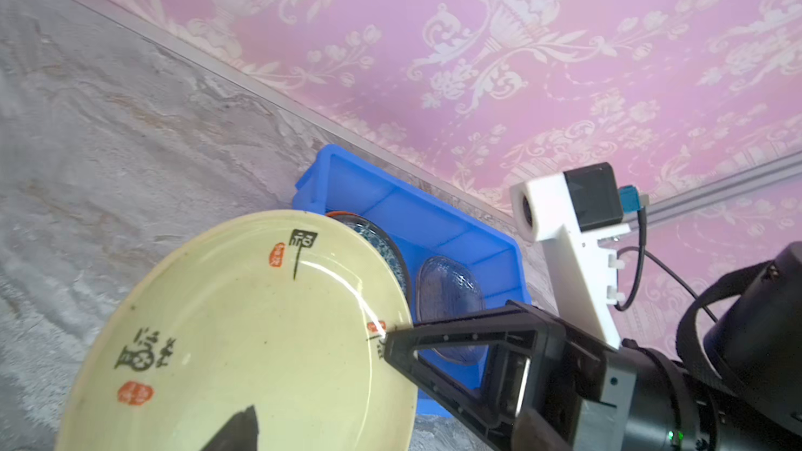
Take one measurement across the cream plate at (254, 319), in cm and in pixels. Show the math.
True span ≈ 14.5 cm
Opposite edges: (76, 380), (406, 380)
Span in the image = 406 - 76 = 330 px
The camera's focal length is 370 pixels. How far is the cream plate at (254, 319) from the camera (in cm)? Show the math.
Distance from the camera = focal length * true span / span in the image = 370 * 14.5 / 330 = 16.3 cm
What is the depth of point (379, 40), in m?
0.46
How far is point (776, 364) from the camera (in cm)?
15.2
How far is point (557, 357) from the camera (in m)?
0.17
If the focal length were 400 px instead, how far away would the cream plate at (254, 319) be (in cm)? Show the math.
Distance from the camera = focal length * true span / span in the image = 400 * 14.5 / 330 = 17.6 cm
